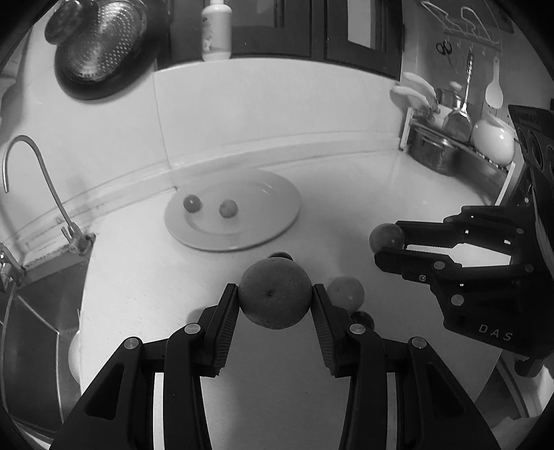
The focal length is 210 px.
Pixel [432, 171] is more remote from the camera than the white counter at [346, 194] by 5 inches.
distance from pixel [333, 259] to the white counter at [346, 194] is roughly 7 inches
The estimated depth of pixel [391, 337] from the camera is 7 inches.
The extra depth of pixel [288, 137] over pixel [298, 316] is 14 inches.
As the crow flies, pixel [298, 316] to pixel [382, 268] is 3 inches.
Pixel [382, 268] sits 5 inches from the camera.
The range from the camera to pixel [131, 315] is 8 inches.
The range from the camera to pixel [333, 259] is 10 inches.
